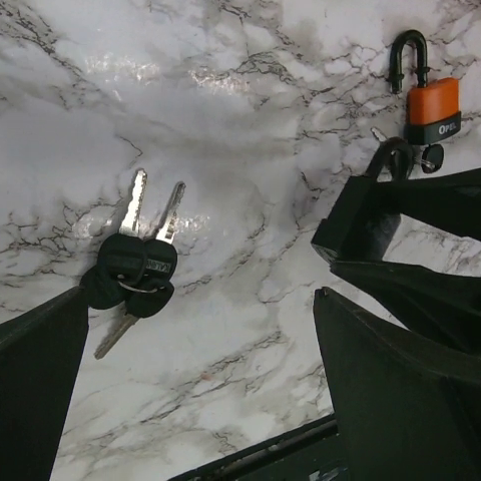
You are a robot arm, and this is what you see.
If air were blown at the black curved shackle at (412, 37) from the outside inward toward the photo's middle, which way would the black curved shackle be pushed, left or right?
left
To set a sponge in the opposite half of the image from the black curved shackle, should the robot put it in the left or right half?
left
